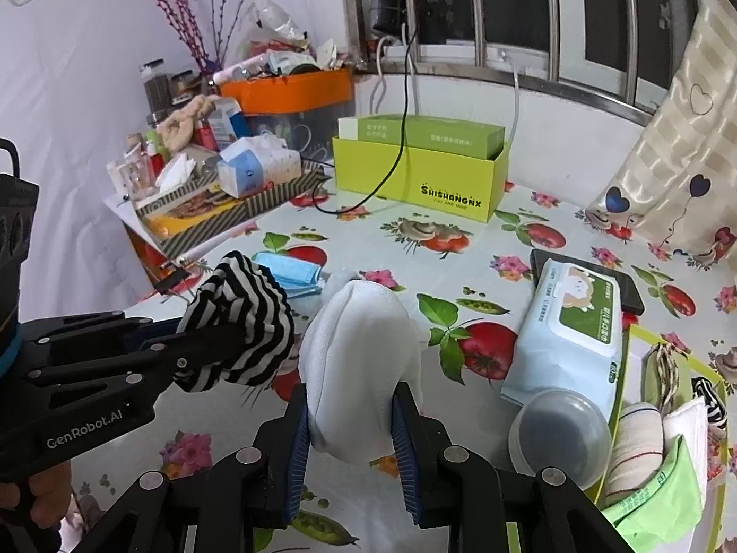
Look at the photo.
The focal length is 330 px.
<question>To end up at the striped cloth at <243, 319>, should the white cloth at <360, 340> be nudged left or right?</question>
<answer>left</answer>
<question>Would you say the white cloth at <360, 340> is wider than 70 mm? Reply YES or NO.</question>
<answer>NO</answer>
